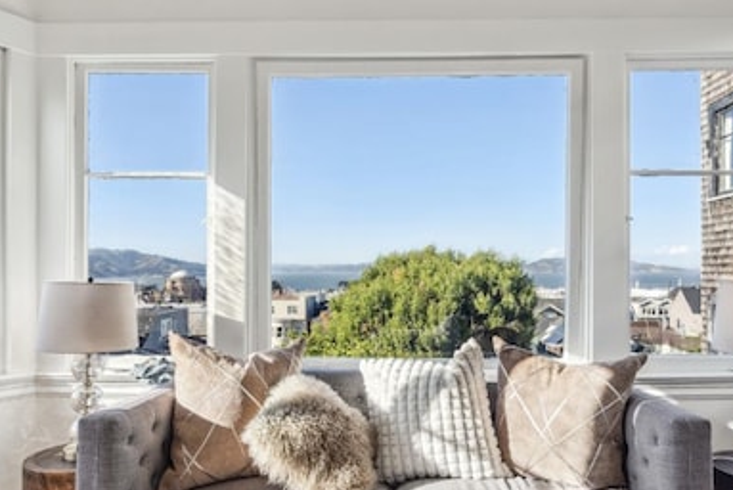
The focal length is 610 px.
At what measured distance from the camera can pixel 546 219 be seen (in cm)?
293

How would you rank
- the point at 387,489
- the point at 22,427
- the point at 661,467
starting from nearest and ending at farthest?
the point at 661,467 → the point at 387,489 → the point at 22,427

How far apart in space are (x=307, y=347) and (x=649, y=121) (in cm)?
198

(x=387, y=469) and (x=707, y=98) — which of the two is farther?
(x=707, y=98)

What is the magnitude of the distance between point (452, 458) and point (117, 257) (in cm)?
191

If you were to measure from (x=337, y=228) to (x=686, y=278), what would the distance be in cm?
169

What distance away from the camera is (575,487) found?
2.01 m

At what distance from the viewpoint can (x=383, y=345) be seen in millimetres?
2947

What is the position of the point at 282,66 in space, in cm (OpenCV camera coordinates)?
(-40, -85, 302)

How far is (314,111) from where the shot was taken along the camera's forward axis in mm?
3036

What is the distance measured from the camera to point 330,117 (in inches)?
119

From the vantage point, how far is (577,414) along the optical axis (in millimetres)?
2075

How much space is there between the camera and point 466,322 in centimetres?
291

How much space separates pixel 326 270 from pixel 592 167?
4.44ft

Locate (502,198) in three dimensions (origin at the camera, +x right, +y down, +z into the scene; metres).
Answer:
(0.66, -0.22, 2.94)

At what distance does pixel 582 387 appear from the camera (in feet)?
6.93

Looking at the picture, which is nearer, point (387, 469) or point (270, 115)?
point (387, 469)

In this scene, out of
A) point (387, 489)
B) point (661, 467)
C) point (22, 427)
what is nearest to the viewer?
point (661, 467)

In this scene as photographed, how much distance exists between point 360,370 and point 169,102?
1.65m

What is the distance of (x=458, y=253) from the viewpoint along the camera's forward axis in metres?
2.94

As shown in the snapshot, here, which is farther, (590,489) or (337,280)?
(337,280)

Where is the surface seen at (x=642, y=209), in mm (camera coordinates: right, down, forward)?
(1318, -167, 2878)

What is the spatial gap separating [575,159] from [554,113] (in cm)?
24
